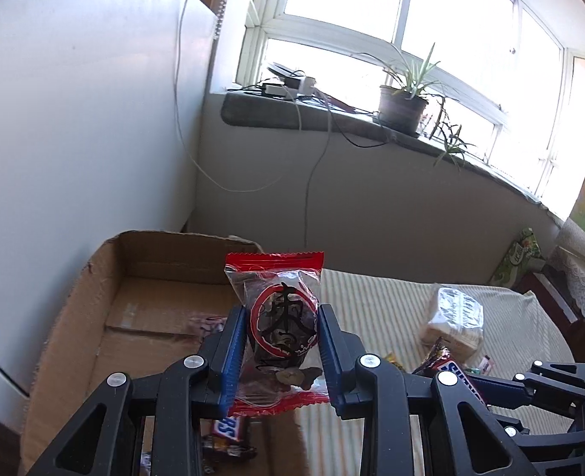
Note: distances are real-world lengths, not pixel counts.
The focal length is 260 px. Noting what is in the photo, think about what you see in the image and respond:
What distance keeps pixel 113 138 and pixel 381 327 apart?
38.8cm

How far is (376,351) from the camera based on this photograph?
0.258 meters

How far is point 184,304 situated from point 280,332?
185 mm

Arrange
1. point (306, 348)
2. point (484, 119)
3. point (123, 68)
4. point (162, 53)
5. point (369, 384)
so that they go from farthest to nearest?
point (484, 119) → point (162, 53) → point (123, 68) → point (306, 348) → point (369, 384)

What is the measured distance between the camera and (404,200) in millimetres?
679

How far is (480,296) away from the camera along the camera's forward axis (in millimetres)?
380

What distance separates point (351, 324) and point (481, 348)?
0.701 ft

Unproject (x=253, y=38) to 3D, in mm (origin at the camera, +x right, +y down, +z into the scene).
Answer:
(-177, -971, 989)

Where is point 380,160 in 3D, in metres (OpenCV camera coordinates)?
(0.223, -0.196, 0.621)

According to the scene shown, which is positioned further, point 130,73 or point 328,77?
point 328,77

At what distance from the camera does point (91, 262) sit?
0.190 meters

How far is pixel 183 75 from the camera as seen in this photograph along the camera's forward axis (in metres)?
0.380

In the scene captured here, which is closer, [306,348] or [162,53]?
[306,348]

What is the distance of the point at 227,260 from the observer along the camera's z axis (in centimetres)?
12.4

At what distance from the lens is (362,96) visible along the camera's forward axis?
121.9 centimetres

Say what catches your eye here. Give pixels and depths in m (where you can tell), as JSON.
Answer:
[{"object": "potted plant", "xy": [404, 98], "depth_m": 0.566}, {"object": "open cardboard box", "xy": [87, 302], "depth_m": 0.174}, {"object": "red-edged clear snack packet", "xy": [278, 324]}]

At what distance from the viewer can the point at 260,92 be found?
66.0 centimetres

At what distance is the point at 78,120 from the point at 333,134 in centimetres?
53.4
